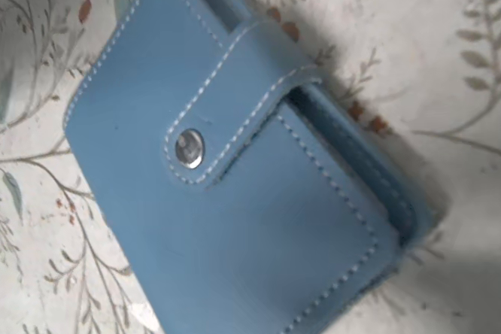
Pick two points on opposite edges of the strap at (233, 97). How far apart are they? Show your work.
Physical size ≈ 4.4 cm
Opposite edges: (167, 162), (291, 41)
Size in pixels = √((291 − 167)² + (162 − 41)²) = 173 px
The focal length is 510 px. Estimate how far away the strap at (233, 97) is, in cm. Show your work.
Distance from the camera = focal length × physical size / size in pixels = 510 × 4.4 / 173 = 13.0 cm
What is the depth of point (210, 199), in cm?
13.0
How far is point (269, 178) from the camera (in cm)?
12.0
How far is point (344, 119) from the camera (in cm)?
11.8
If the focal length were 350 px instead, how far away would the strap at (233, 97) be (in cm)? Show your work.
Distance from the camera = focal length × physical size / size in pixels = 350 × 4.4 / 173 = 8.9 cm
